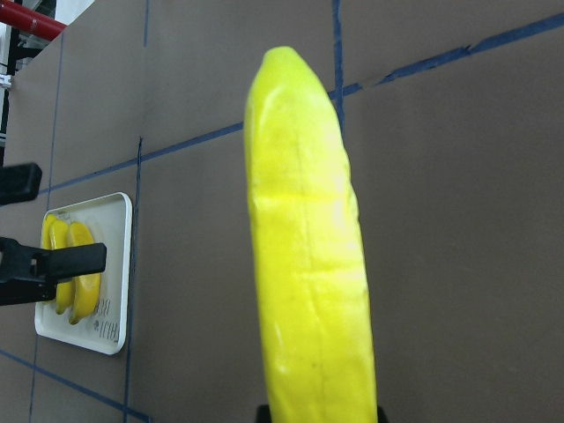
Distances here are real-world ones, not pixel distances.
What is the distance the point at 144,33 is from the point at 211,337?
0.545m

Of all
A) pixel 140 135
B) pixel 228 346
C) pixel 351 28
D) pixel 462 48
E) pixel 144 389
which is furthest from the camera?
pixel 140 135

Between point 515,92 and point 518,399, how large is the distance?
0.751ft

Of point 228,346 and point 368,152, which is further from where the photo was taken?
point 228,346

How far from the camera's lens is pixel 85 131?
848 millimetres

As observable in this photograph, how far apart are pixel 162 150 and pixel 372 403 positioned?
0.589 metres

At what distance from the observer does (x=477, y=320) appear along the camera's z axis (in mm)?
316

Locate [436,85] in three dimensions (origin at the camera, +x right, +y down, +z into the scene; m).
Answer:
(0.135, -0.109, 0.358)

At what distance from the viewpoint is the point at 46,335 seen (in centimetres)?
84.5

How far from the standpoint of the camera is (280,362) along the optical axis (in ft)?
0.372

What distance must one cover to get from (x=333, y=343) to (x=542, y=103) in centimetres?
28.6

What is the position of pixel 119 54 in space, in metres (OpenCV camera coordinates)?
(-0.315, -0.300, 0.783)

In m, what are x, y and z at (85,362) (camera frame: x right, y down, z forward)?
(-0.359, 0.276, 0.737)

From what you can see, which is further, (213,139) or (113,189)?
(113,189)

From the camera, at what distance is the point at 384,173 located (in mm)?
382

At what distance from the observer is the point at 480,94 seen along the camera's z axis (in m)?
0.333

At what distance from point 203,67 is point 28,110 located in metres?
0.792

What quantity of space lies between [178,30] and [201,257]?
370 millimetres

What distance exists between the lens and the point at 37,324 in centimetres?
87.8

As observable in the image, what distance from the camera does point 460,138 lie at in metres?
0.339

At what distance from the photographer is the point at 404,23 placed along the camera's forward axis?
1.264 ft

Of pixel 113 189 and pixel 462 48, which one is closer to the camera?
pixel 462 48

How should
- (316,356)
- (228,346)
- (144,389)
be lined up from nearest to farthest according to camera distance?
(316,356) → (228,346) → (144,389)
